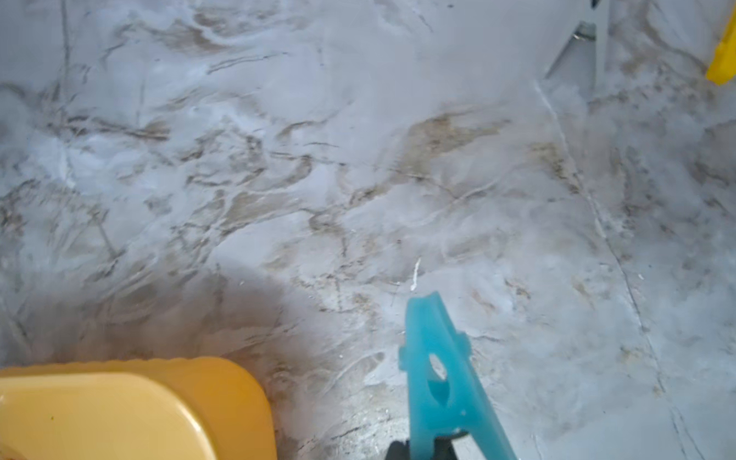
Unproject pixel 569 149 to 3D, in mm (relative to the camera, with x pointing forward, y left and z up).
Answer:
(186, -108, 40)

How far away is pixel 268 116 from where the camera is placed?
0.790ft

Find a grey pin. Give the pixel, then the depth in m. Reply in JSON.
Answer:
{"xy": [594, 15], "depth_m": 0.174}

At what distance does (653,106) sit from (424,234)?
13.4 cm

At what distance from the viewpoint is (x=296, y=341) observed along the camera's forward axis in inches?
9.15

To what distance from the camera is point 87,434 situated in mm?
274

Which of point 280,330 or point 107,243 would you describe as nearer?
point 280,330

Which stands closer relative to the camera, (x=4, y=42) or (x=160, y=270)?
(x=160, y=270)

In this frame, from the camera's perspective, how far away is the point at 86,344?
0.916ft

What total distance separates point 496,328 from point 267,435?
0.142 m

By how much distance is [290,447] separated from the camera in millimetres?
232

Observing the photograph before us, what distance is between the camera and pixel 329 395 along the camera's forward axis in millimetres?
225

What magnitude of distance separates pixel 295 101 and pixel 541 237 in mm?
162

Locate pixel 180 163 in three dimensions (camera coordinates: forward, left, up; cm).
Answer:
(25.9, 11.6, 3.8)

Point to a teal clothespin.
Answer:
[436, 378]

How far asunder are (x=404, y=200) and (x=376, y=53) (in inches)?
3.17

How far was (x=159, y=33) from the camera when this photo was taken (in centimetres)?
26.6

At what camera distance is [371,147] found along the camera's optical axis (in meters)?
0.220

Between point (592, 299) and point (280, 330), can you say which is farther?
point (280, 330)
